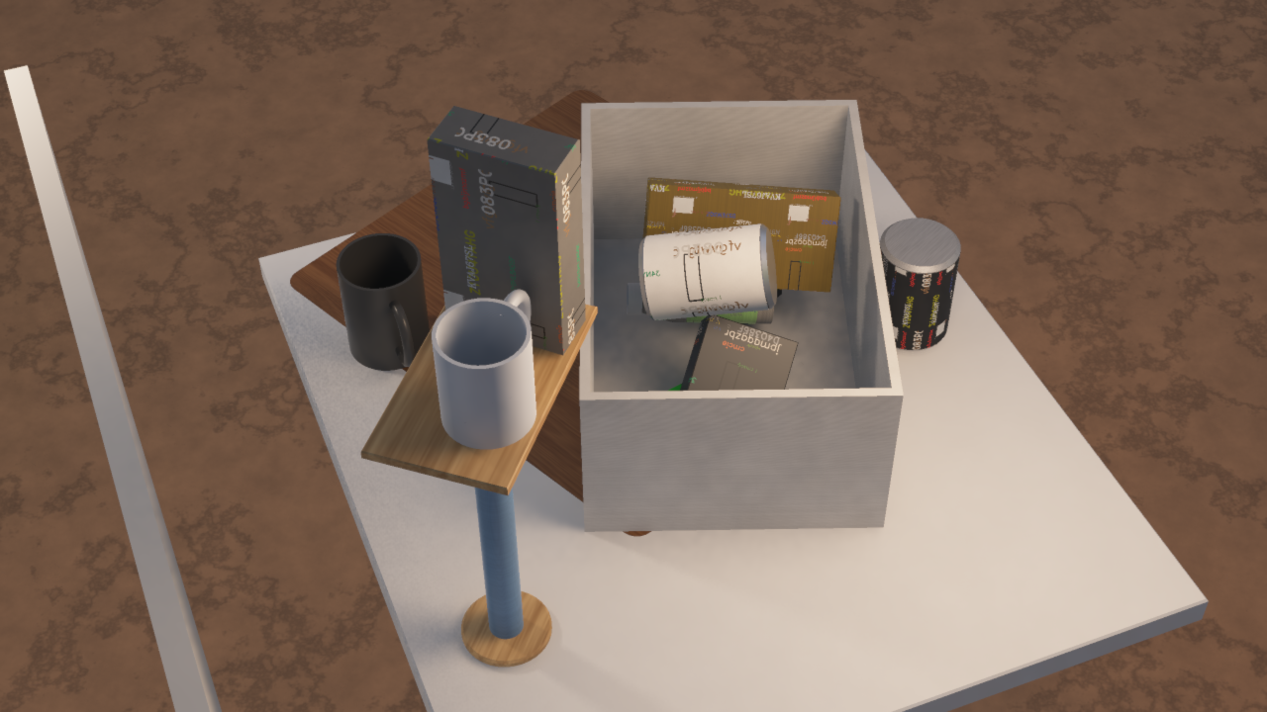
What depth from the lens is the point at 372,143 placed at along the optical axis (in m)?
3.32

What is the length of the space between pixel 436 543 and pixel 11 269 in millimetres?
1772

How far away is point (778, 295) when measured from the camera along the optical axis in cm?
179.1

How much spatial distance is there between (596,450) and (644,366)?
22.5 cm

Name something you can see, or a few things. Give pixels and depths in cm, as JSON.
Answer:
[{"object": "can", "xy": [920, 280], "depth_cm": 167.4}]

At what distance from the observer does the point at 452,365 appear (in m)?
1.20

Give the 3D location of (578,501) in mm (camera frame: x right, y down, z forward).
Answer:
(-48, 129, 1621)

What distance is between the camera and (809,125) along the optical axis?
5.741ft

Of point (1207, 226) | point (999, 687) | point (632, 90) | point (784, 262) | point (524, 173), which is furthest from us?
point (632, 90)

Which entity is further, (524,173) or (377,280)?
(377,280)

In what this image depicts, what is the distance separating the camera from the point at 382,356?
1.72 meters

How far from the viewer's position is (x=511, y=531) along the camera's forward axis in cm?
141.7

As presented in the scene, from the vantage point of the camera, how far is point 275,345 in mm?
2971

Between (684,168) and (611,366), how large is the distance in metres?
0.21

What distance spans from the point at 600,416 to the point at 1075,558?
433mm

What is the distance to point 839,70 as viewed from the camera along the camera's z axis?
346.5cm

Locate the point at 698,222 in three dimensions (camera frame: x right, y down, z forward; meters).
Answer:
(0.059, -0.121, 1.660)

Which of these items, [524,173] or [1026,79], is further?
[1026,79]
